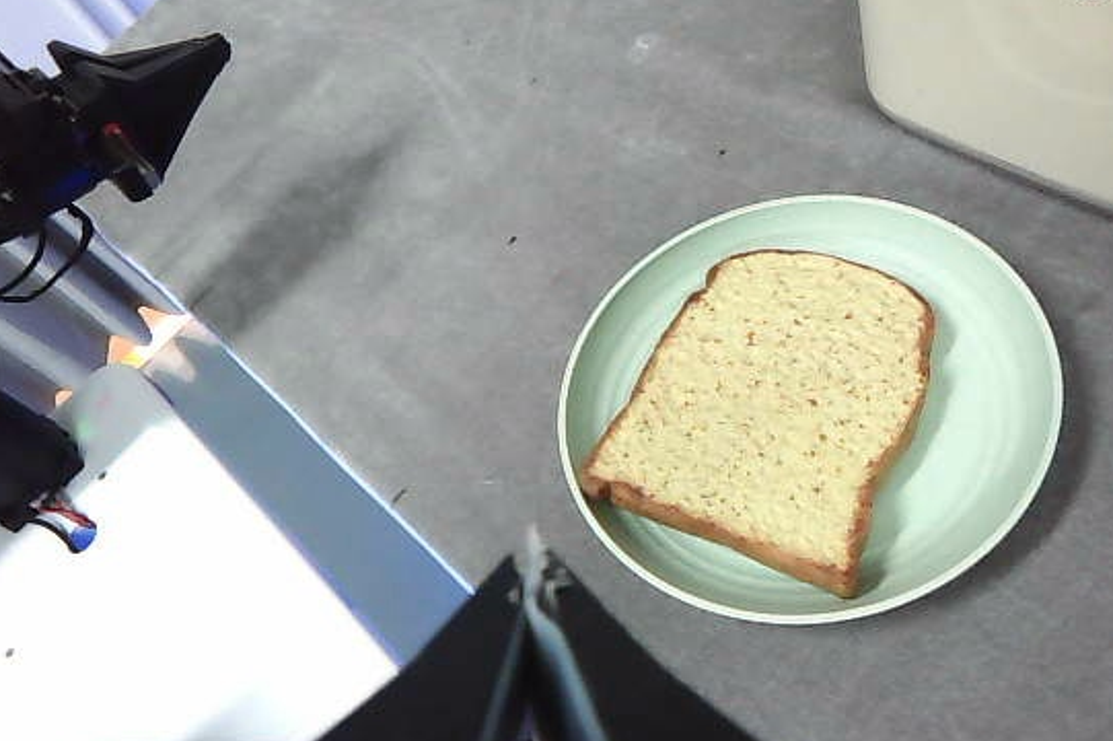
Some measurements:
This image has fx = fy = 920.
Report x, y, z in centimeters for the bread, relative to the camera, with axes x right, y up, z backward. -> (9.1, -1.6, -37.7)
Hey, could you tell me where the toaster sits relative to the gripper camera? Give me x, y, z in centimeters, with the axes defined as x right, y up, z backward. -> (17.5, 13.5, -33.8)
